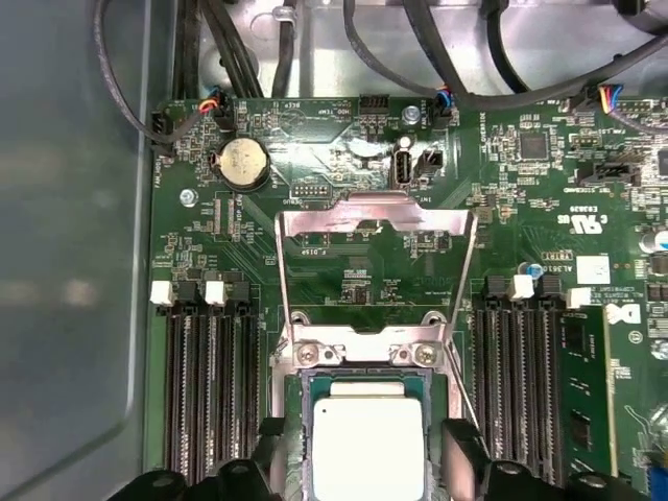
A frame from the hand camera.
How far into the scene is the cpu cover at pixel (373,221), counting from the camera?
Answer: 0.174 m.
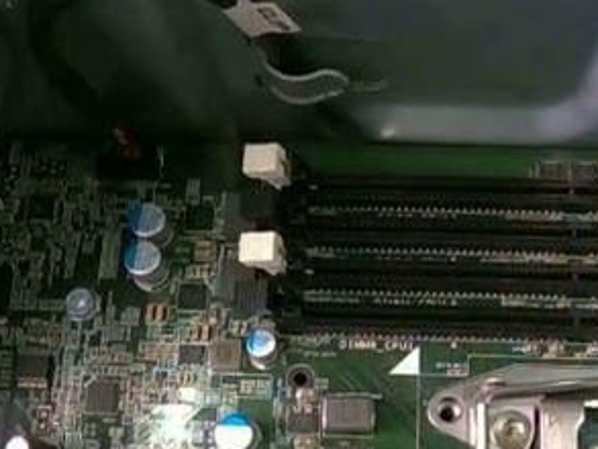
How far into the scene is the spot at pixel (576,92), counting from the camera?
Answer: 0.177 m.
